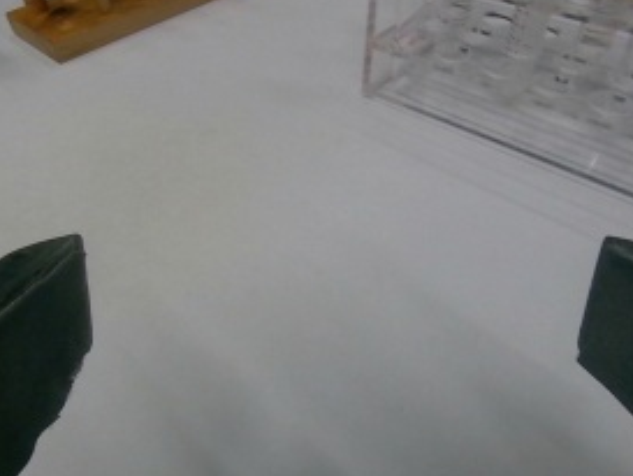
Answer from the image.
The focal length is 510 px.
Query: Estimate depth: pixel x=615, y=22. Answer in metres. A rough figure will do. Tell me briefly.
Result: Roughly 0.18 m from the viewpoint.
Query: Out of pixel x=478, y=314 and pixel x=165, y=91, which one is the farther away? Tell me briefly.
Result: I think pixel x=165, y=91.
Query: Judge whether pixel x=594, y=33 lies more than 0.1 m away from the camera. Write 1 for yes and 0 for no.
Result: 1
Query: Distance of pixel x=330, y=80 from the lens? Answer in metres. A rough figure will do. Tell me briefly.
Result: Somewhere near 0.29 m.
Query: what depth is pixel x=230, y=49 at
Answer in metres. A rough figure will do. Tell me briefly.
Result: Roughly 0.32 m.
